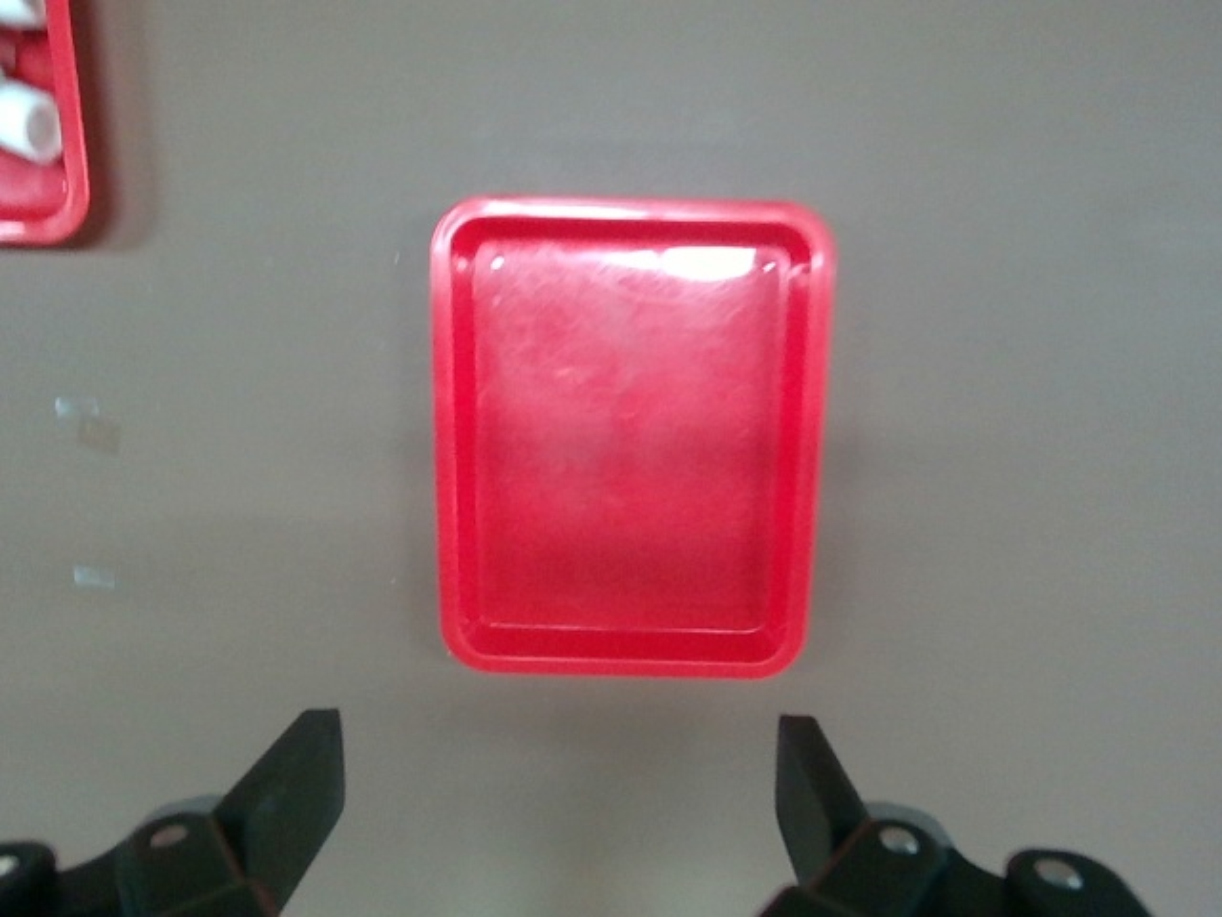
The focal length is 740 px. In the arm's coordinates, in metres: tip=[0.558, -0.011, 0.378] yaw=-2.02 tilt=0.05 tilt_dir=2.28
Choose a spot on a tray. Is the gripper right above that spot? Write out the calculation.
Tray: pixel (632, 440)
Going straight down, the gripper lands at: (606, 459)
Error right in the image ≈ 0.020 m
Error up in the image ≈ 0.014 m
Image right, in the arm's axes = (cos(yaw), sin(yaw)) = (cos(-2.02), sin(-2.02)) = (-0.434, -0.901)
Image up, in the arm's axes = (-sin(yaw), cos(yaw)) = (0.901, -0.434)
Move = error right × image right + error up × image up = 0.020 × (-0.434, -0.901) + 0.014 × (0.901, -0.434) = (0.004, -0.024) m
Goal = tip + move = (0.558, -0.011) + (0.004, -0.024) = (0.562, -0.035) m
Distance to move = √(0.004² + (-0.024)²) = 0.024 m
Lined up (within 0.02 m)? 0.024 ≥ 0.02, so no
